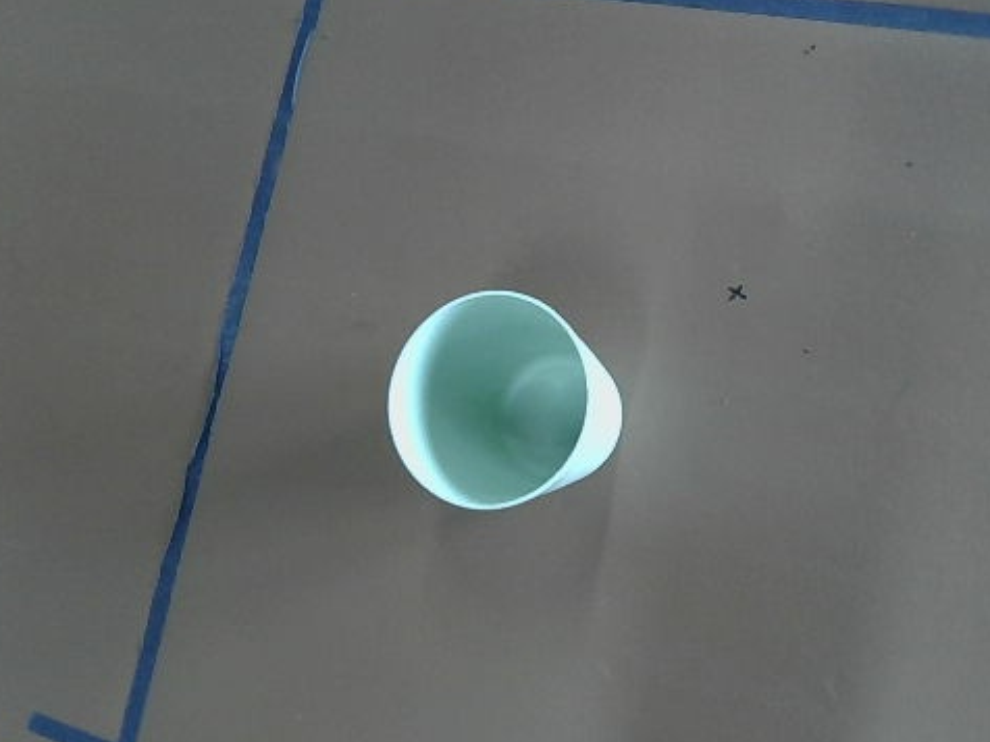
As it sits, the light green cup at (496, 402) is 7.8 centimeters tall.
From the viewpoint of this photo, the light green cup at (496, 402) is 41.2 centimeters away.
